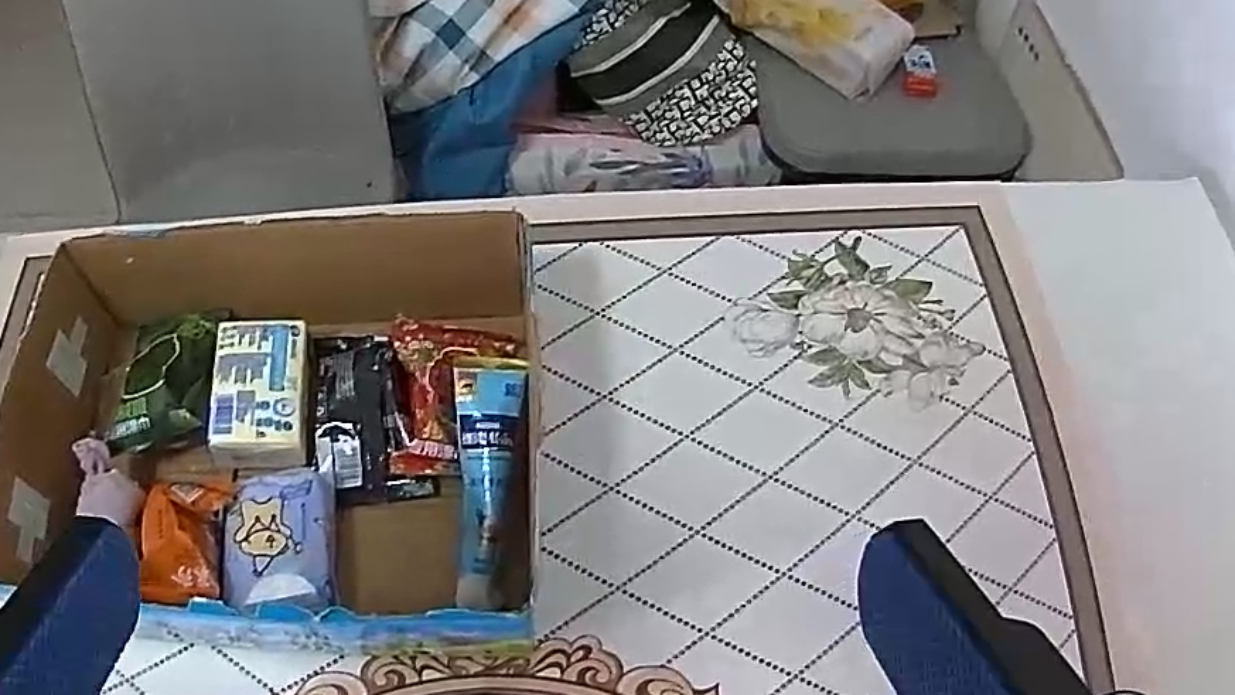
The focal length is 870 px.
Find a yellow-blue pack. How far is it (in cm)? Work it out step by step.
Position in the image: (259, 385)
Edge pixels: (258, 320), (258, 469)
Span in pixels = 469 − 320 = 149 px
Real span ≈ 10.0 cm
Depth = focal length × real span / span in pixels = 870 × 10.0 / 149 = 58.4 cm
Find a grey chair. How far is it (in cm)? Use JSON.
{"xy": [221, 24], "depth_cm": 97.6}
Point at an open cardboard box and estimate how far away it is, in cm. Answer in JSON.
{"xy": [277, 244], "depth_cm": 56.5}
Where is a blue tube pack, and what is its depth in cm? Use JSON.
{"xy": [493, 463], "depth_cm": 49.2}
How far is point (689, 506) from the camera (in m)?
0.54
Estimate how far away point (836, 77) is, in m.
1.11
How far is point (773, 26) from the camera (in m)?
1.15
